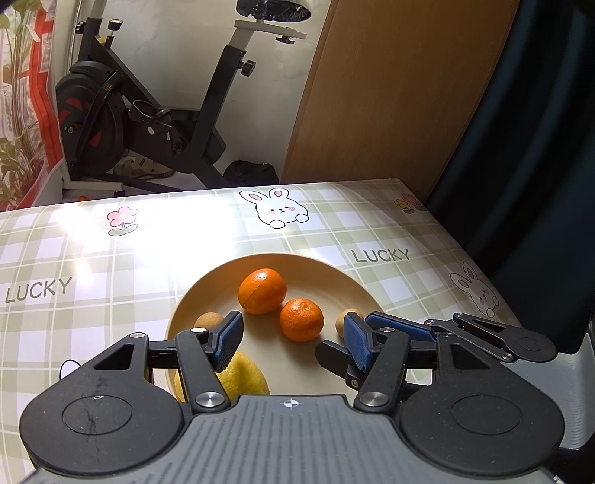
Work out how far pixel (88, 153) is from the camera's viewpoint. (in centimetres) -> The depth is 83.6 cm.
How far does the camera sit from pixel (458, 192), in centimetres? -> 46.8 cm from the camera.
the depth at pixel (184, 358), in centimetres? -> Maybe 7.9 cm.
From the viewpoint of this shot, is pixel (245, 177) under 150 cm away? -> yes
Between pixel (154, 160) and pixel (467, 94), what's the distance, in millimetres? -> Looks like 980 mm.
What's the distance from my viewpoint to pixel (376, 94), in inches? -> 16.0 in from the camera.
